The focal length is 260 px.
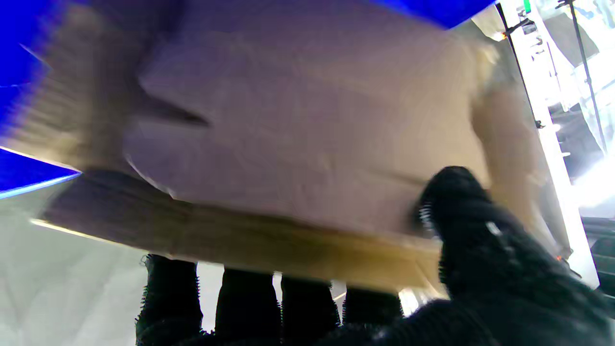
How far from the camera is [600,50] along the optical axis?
1.77 m

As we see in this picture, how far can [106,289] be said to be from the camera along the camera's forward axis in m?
0.44

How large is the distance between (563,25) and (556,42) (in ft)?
0.36

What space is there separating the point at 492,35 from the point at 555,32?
1.24m

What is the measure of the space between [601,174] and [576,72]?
2.17 meters

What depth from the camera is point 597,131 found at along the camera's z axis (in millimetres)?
1684

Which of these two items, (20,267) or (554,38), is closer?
(20,267)

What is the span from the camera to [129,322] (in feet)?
1.48

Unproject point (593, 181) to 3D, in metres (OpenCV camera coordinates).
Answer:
(3.397, 0.069, 2.997)

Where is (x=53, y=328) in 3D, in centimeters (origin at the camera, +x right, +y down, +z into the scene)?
(-39.8, 24.4, 41.1)

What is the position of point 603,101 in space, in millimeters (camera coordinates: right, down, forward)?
(1976, -487, 1675)

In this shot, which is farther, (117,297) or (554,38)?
(554,38)

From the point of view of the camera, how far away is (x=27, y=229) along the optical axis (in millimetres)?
421

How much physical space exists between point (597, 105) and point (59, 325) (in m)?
2.71

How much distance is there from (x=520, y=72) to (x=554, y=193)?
1.700 ft

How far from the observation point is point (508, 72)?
1.01 metres

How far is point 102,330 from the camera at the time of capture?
0.43 metres

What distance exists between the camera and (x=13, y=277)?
402mm

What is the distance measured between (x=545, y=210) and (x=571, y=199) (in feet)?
4.16

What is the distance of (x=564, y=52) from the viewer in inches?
66.46
